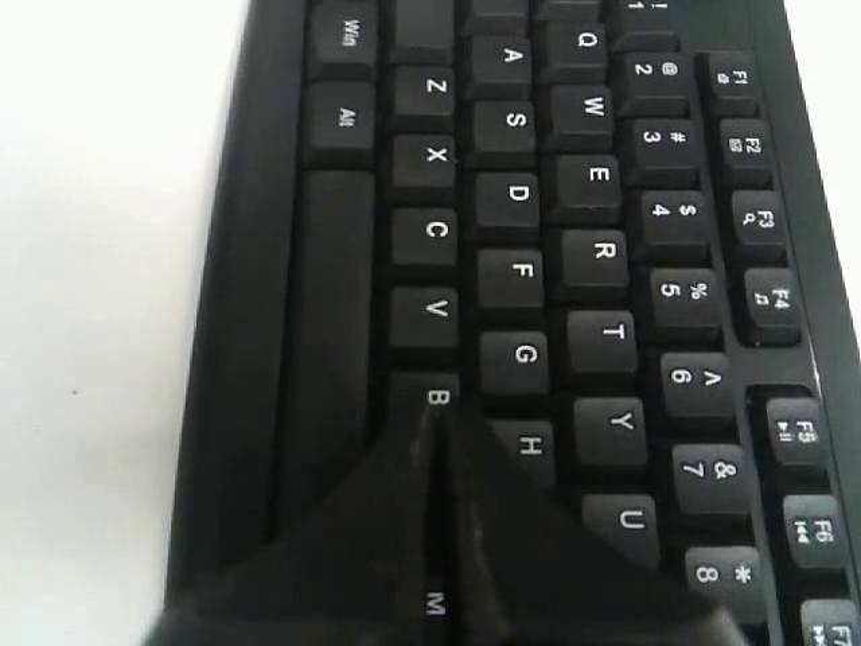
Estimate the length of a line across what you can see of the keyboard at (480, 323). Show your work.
True span ≈ 14.4 cm
Edge pixels: (198, 323), (850, 323)
Span in the image = 850 - 198 = 652 px
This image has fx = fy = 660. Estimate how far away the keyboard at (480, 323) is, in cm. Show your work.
Distance from the camera = focal length · true span / span in the image = 660 · 14.4 / 652 = 14.6 cm
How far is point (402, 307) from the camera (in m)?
0.14
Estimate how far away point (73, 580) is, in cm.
14.0
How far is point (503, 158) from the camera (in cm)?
15.5
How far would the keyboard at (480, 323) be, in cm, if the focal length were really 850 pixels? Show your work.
Distance from the camera = focal length · true span / span in the image = 850 · 14.4 / 652 = 18.8 cm
